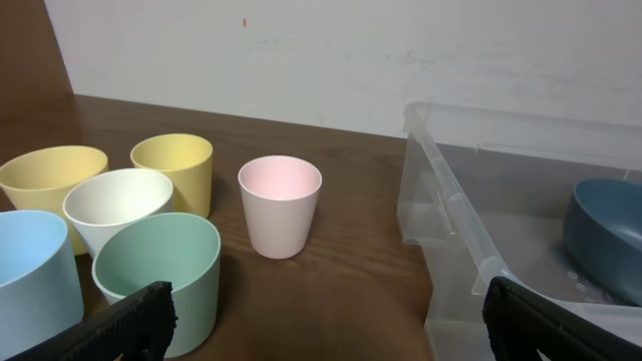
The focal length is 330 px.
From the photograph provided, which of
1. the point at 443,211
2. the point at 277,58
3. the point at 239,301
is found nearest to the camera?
the point at 443,211

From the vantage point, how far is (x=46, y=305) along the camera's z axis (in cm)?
21.0

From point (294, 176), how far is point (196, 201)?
10.4 cm

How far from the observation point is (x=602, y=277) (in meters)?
0.321

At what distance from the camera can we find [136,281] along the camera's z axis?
0.247m

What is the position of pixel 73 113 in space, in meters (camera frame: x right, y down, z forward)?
(-0.443, -0.120, 0.571)

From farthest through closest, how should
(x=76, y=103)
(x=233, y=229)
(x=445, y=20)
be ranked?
1. (x=76, y=103)
2. (x=445, y=20)
3. (x=233, y=229)

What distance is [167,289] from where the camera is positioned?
9.2cm

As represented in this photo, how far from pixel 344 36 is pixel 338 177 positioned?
24.1cm

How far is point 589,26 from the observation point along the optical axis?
0.482 m

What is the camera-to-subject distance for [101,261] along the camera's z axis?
0.676 feet

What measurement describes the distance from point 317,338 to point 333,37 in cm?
45.6

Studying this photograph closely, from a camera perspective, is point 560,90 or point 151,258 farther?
point 560,90

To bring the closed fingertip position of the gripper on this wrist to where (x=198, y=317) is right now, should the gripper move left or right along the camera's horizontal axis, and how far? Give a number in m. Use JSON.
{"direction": "left", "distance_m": 0.087}

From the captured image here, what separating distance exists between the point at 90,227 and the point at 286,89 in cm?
42.8

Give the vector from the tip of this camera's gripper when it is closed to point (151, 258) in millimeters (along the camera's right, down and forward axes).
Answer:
(-132, 26, 156)

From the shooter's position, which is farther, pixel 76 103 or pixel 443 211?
pixel 76 103

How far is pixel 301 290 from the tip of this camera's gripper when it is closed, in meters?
0.218

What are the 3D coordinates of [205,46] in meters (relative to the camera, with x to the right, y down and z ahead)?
(-0.209, -0.238, 0.572)

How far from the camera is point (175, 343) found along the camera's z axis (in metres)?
0.227

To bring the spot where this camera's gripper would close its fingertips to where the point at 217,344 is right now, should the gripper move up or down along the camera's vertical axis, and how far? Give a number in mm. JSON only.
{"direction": "down", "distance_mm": 92}

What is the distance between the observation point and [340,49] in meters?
0.545

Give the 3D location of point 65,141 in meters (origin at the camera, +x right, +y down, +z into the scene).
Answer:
(-0.391, -0.060, 0.489)

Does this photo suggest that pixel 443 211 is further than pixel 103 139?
No

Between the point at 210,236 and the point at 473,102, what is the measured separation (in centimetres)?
50.4

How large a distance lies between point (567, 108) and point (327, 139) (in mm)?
409

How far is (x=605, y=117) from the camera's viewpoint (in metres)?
0.544
